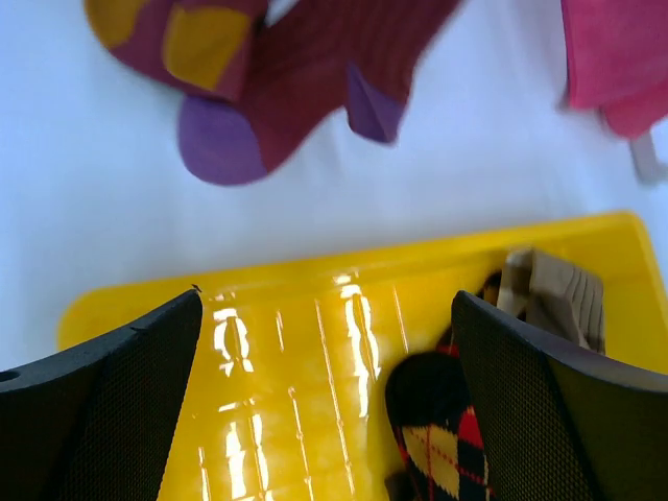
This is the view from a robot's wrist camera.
| camera-to-spot at column 147, row 442 distance | 11 cm |
| nearest pick (the spot at column 110, row 96, the spot at column 641, row 272) | the spot at column 110, row 96 |
| the spot at column 544, row 282 camera range | 28 cm |
| depth at the spot at column 356, row 293 | 27 cm |
